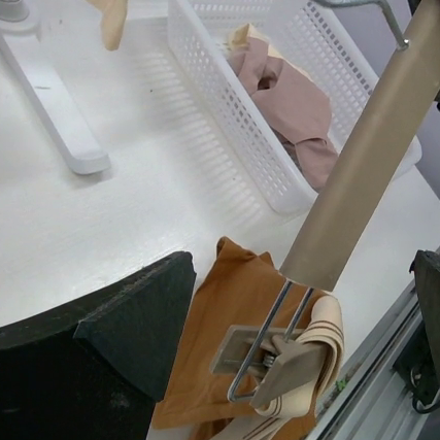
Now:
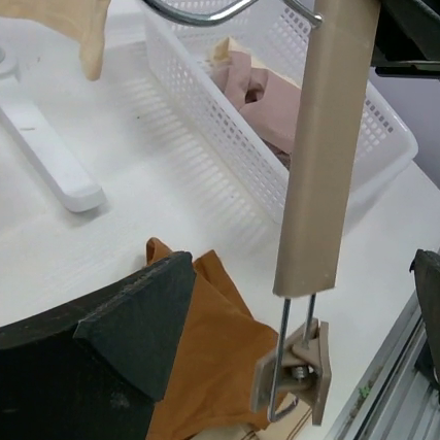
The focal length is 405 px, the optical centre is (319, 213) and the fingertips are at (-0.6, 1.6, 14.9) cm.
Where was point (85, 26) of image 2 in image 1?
out of view
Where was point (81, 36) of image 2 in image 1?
[105, 5]
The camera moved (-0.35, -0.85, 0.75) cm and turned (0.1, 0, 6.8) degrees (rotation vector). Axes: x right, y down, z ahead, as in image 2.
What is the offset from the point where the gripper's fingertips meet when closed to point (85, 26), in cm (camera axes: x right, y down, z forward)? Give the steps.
Match in image 1: out of view, so can't triangulate
Estimated depth ≈ 27.2 cm
Right of the camera ≈ -16.0 cm
Down from the camera ≈ -12.8 cm
From the fingertips = (right, down, depth) - fingertips = (-16.0, -12.8, 27.2) - (-0.6, 1.6, 14.9) = (-15.4, -14.4, 12.3) cm
Between the fingers? no
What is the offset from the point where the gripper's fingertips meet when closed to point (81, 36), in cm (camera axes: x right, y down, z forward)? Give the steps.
Match in image 1: (105, 5)
Lens distortion: small
Without the rotation = (105, 5) rotated by (-0.1, 0, -6.8) degrees = (82, 33)
Parallax in y = 33 - 36 = -3 px, too small to triangulate
Estimated depth ≈ 27.9 cm
Right of the camera ≈ -16.6 cm
Down from the camera ≈ -12.4 cm
From the fingertips = (right, down, depth) - fingertips = (-16.6, -12.4, 27.9) - (-0.6, 1.6, 14.9) = (-16.0, -14.0, 13.0) cm
Between the fingers? no
